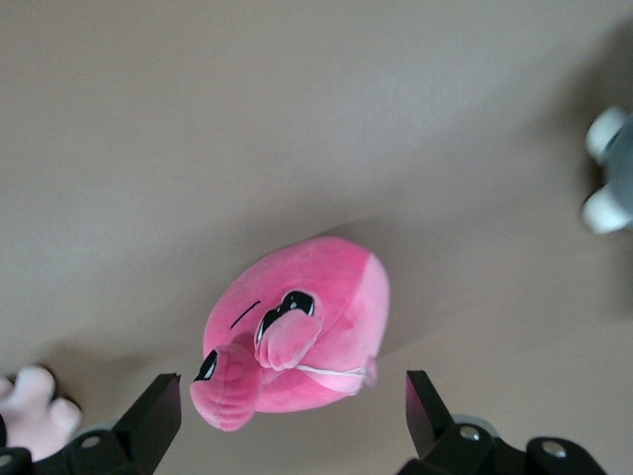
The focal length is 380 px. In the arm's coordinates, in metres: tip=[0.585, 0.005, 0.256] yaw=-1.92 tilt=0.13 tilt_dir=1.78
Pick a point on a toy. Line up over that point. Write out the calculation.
Toy: at (295, 329)
Where the gripper would land: (316, 301)
Error right in the image ≈ -0.011 m
Error up in the image ≈ -0.010 m
Image right, in the arm's axes = (cos(yaw), sin(yaw)) = (cos(-1.92), sin(-1.92)) = (-0.342, -0.940)
Image up, in the arm's axes = (-sin(yaw), cos(yaw)) = (0.940, -0.342)
Move = error right × image right + error up × image up = -0.011 × (-0.342, -0.940) + (-0.010) × (0.940, -0.342) = (-0.006, 0.014) m
New position = tip + move = (0.585, 0.005) + (-0.006, 0.014) = (0.579, 0.019) m
Distance to move = √((-0.006)² + 0.014²) = 0.015 m
Lined up already (within 0.02 m)? 0.015 < 0.02, so yes
